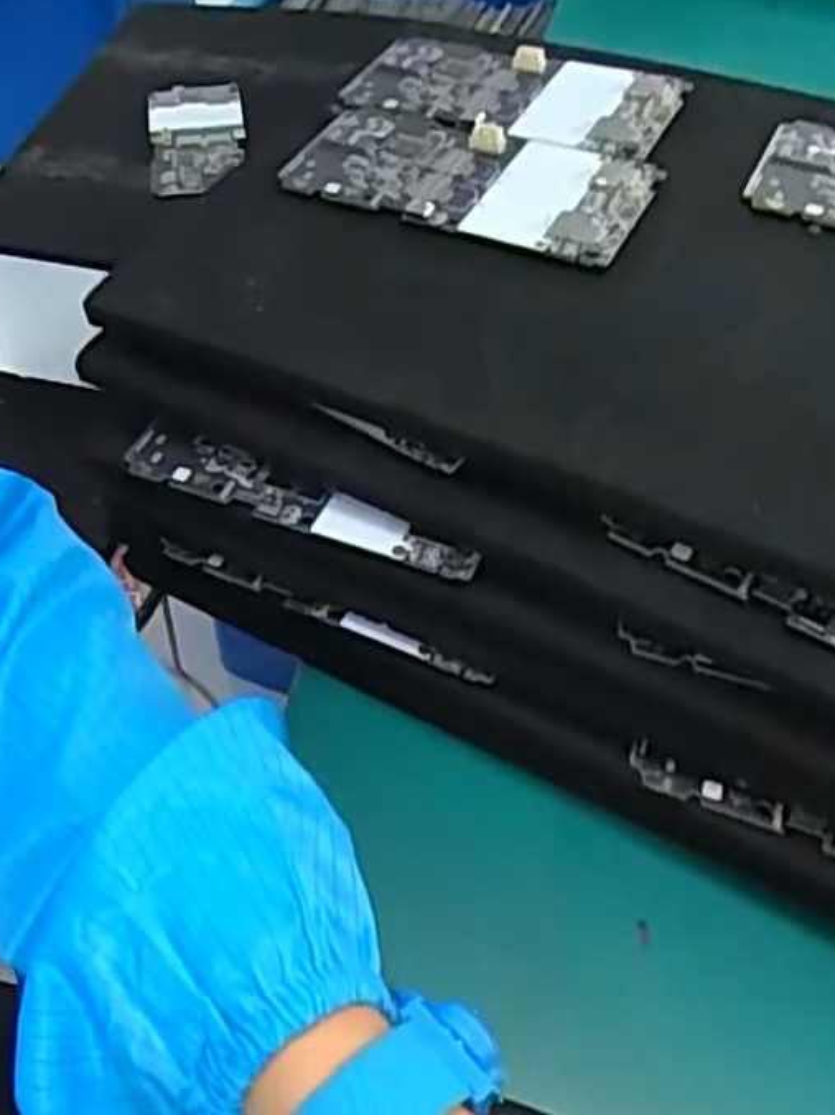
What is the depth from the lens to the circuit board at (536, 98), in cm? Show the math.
Edges: (361, 71), (674, 120)
True span across the line of sight ≈ 12.9 cm
Span in the image = √((674 − 361)² + (120 − 71)²) = 317 px
Focal length ≈ 1090 px
Depth = focal length × true span ÷ span in the image = 1090 × 12.9 ÷ 317 = 44.4 cm
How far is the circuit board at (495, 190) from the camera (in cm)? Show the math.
Edges: (298, 151), (641, 219)
True span across the line of sight ≈ 13.0 cm
Span in the image = √((641 − 298)² + (219 − 151)²) = 350 px
Depth = focal length × true span ÷ span in the image = 1090 × 13.0 ÷ 350 = 40.5 cm
